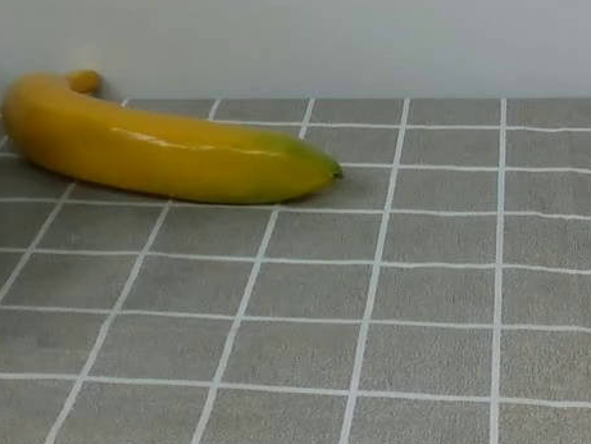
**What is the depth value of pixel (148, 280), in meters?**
0.459 m or so.

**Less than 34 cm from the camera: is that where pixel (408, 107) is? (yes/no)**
No.

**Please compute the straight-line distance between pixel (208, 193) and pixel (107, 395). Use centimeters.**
Roughly 12.6 cm in a straight line.

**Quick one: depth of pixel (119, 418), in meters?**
Pixel (119, 418) sits about 0.386 m away.

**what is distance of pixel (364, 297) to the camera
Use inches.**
The camera is 17.3 in from pixel (364, 297).

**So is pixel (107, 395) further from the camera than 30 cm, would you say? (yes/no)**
Yes.

